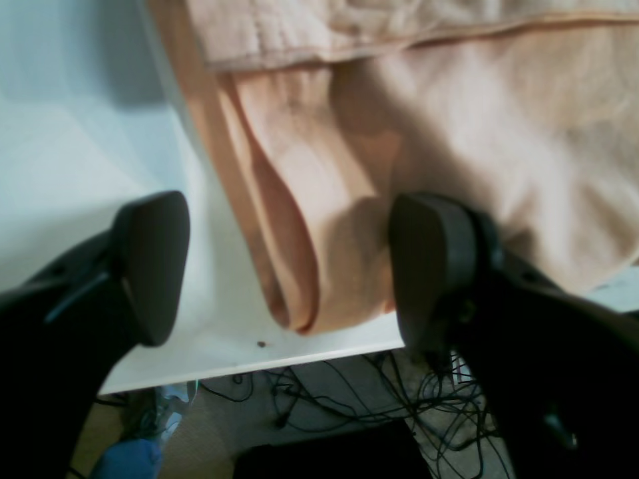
Question: Say which is more distant from the camera: pixel x=342, y=413 or pixel x=65, y=124.
Answer: pixel x=342, y=413

Question: How far from the camera would you say pixel x=213, y=203 is (metres)? Number only.
Answer: 0.119

Question: Tell me whether pixel x=156, y=424 is closer to the camera than pixel x=230, y=315. (Y/N)
Answer: N

Question: Depth of pixel x=577, y=180 from the viewer (metres)? Number only.
Answer: 0.107

Question: Is pixel x=600, y=90 at less than 0.2 metres from the camera? (Y/N)
Answer: Y

Question: Between pixel x=342, y=413 and pixel x=213, y=203, how far is it (metres)? Number only.
Answer: 0.961

